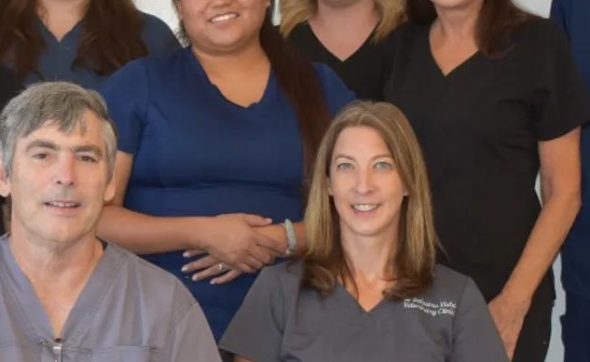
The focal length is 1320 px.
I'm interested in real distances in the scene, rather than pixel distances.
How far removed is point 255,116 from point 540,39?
0.62 metres

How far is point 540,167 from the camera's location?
2.82 metres

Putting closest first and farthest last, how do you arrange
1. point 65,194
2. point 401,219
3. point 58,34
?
point 65,194, point 401,219, point 58,34

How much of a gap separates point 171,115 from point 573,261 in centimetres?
109

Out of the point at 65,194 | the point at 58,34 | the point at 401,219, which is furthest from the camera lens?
the point at 58,34

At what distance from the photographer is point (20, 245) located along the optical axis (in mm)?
2075

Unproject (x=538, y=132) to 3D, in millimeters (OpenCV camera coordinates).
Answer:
(488, -96, 2760)

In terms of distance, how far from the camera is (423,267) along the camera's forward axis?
7.72ft

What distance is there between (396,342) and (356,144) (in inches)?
13.9

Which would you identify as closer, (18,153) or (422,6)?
(18,153)

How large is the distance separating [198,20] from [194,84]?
13 centimetres

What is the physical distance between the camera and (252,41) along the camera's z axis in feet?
8.76

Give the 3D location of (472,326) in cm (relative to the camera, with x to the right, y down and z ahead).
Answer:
(30, 25, 232)

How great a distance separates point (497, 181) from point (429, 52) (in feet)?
1.02

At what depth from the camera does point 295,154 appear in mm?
2581

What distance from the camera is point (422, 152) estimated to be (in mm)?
2668

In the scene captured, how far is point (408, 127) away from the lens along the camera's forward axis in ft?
7.88

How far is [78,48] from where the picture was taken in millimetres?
2790

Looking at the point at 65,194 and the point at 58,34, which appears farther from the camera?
the point at 58,34

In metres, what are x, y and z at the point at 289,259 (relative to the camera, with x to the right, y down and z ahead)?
(-0.01, 0.14, 2.42)

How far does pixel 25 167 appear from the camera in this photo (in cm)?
203

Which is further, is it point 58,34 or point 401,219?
point 58,34

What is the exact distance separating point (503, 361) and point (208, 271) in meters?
0.58
